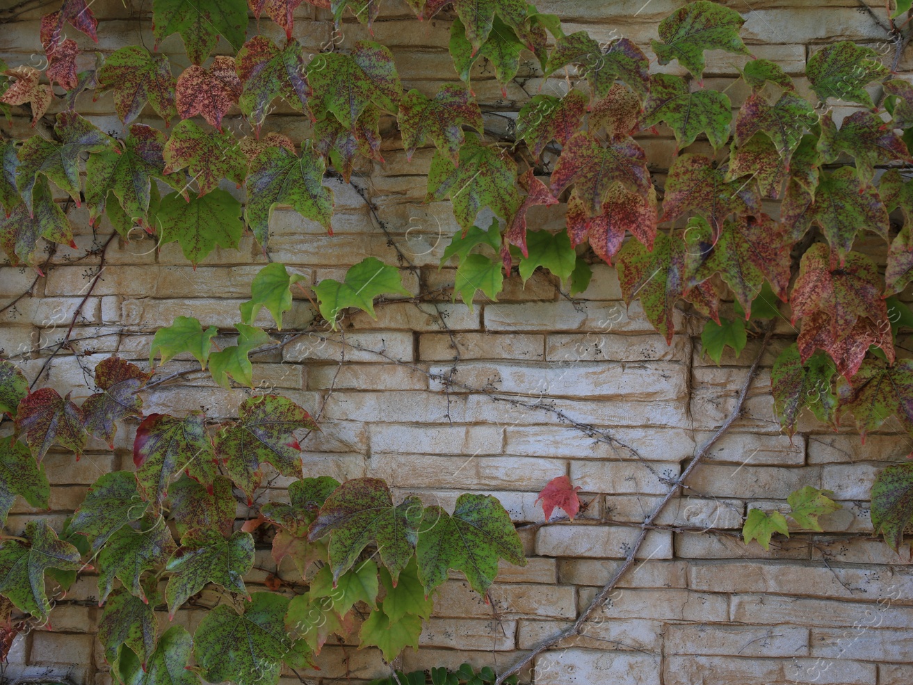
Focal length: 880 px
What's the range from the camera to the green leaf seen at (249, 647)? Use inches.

approx. 38.0 inches

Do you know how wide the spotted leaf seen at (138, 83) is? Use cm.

approx. 9.6 centimetres

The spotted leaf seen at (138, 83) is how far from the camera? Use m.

approx. 0.973 metres

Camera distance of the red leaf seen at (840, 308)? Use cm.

approx. 92.4 centimetres

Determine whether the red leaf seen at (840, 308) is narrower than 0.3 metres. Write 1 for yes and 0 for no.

1

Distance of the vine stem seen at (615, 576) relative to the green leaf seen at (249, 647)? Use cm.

approx. 41.2 centimetres

